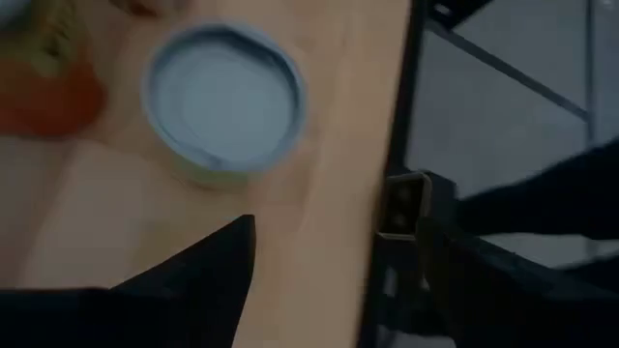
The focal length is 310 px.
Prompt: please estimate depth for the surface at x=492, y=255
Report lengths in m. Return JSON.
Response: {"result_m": 0.07}

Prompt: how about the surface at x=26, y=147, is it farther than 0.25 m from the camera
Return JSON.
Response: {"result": false}

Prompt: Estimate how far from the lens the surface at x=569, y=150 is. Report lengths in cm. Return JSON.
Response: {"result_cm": 178}

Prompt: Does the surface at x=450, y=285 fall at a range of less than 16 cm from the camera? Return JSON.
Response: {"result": true}

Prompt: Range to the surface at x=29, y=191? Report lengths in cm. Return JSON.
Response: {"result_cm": 16}

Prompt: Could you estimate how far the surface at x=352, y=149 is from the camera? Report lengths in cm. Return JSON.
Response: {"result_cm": 24}

